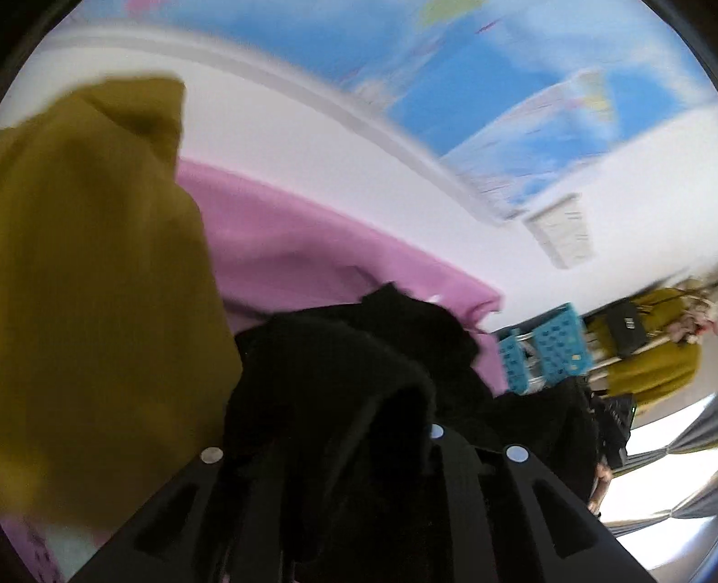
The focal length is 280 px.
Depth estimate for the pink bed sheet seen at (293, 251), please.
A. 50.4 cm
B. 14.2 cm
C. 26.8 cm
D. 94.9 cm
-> C. 26.8 cm
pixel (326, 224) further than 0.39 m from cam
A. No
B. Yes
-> A. No
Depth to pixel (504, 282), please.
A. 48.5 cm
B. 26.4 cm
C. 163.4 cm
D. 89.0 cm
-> A. 48.5 cm
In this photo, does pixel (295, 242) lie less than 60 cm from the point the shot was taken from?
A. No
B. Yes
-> B. Yes
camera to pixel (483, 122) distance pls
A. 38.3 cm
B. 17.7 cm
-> B. 17.7 cm
